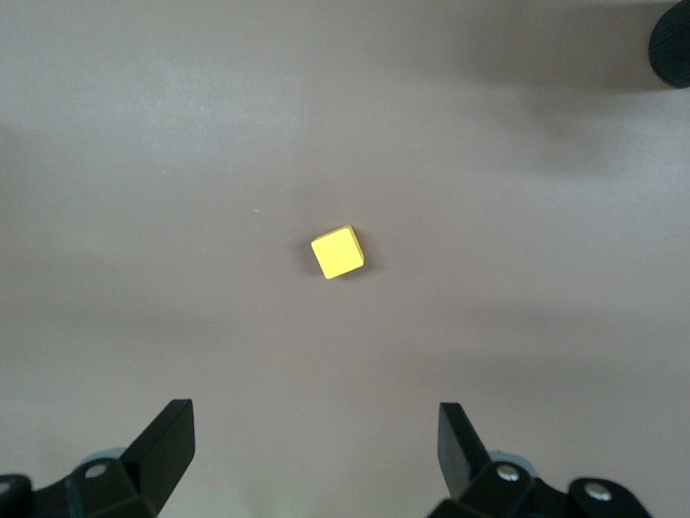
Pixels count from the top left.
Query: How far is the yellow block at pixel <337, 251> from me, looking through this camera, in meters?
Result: 0.498 m.
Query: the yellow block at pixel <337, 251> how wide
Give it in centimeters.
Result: 5.4 cm.
